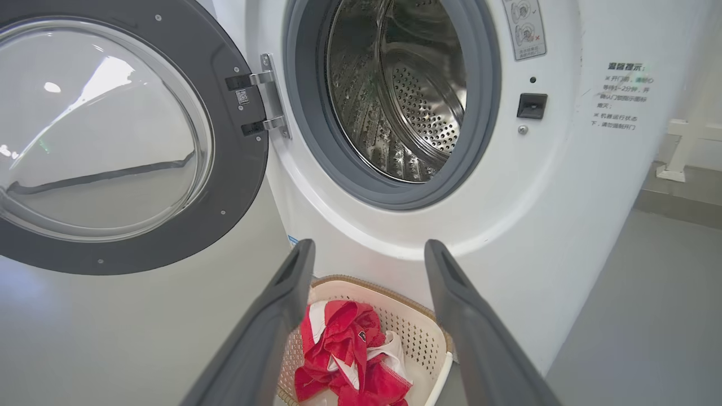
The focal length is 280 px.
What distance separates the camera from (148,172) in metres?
0.400

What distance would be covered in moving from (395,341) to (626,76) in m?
0.415

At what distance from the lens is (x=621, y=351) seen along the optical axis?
18.07 inches

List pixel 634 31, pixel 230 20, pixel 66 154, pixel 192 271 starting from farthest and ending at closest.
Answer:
1. pixel 192 271
2. pixel 230 20
3. pixel 66 154
4. pixel 634 31

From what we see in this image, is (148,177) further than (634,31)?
Yes

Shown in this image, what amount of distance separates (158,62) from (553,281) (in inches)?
21.34

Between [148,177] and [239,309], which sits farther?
[239,309]

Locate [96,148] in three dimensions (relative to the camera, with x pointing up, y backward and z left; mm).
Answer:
(71, -355, 354)

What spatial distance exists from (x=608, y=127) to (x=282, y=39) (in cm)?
39.8

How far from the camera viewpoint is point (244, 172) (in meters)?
0.478

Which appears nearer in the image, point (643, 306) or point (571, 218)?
point (571, 218)

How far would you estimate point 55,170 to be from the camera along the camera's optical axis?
13.29 inches

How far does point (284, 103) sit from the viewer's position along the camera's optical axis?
1.522 ft

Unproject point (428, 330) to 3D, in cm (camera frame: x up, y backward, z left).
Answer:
(-20.1, -43.1, -10.5)

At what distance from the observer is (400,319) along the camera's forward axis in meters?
0.471

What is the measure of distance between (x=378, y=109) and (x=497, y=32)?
1.499 ft

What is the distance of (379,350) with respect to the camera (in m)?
0.406

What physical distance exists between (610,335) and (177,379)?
806 mm

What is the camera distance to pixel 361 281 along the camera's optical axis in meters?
0.499

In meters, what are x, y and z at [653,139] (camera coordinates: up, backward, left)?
(0.043, -0.184, -0.204)

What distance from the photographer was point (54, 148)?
0.329 m

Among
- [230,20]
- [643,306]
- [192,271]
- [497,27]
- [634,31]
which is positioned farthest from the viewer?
[192,271]

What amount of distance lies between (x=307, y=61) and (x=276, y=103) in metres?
0.090
